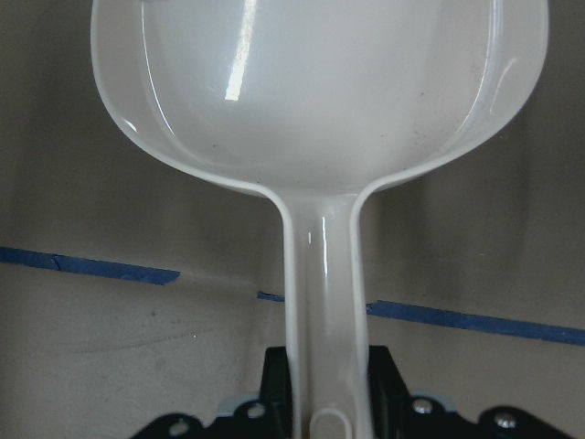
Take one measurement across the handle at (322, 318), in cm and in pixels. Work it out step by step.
Real size ≈ 2.8 cm
Endpoints: (286, 320), (365, 316)
Apparent size = √((365 − 286)² + (320 − 316)²) = 79 px
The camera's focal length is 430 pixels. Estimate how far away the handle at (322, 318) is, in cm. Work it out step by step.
Distance = focal length × real size / apparent size = 430 × 2.8 / 79 = 15.2 cm
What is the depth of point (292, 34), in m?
0.25
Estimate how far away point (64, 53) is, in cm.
27.6
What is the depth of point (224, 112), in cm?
24.7
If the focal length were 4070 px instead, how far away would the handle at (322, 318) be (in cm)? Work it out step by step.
Distance = focal length × real size / apparent size = 4070 × 2.8 / 79 = 144.3 cm
